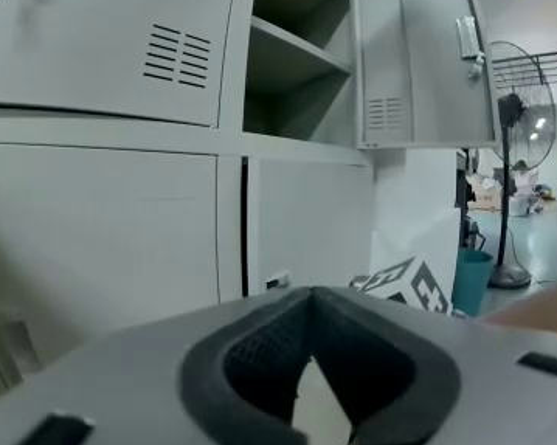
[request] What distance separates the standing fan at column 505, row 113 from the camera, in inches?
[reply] Approximately 35.6 inches.
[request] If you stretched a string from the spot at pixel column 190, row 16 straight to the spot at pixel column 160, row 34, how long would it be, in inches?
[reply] Straight line: 1.7 inches.
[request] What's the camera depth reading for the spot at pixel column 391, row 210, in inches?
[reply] I'd estimate 17.2 inches.
